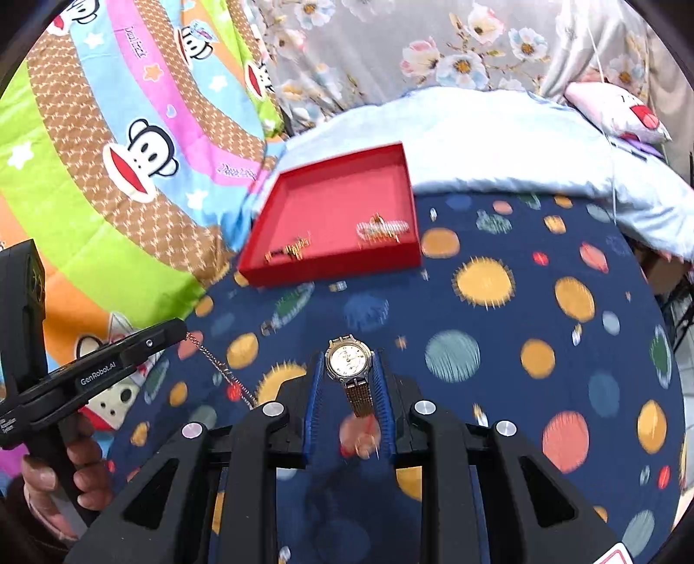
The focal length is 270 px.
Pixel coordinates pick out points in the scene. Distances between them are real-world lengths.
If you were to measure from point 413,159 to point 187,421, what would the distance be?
564mm

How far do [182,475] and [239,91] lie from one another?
0.978 m

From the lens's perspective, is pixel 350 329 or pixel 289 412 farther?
pixel 350 329

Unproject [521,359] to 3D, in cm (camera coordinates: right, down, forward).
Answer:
(15.0, 5.8, 19.3)

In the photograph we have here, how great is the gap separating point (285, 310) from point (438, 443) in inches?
11.17

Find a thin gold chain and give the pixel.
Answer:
(217, 365)

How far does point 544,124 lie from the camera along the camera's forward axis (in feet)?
1.732

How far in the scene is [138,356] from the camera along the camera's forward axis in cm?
12.6

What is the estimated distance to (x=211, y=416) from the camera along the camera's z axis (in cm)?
24.3

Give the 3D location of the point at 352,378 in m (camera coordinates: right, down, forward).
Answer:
(0.002, 0.038, 0.116)

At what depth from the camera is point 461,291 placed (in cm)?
26.5

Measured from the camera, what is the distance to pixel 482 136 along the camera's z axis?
0.502 meters

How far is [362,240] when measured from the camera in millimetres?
364

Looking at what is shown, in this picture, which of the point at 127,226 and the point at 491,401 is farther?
the point at 127,226

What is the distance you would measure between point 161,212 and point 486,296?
57.6cm

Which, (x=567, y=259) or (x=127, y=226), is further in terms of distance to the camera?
(x=127, y=226)

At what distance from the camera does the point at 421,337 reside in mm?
244

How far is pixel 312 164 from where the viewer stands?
0.453 m

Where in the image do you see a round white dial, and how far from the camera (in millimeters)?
(349, 360), 119 millimeters
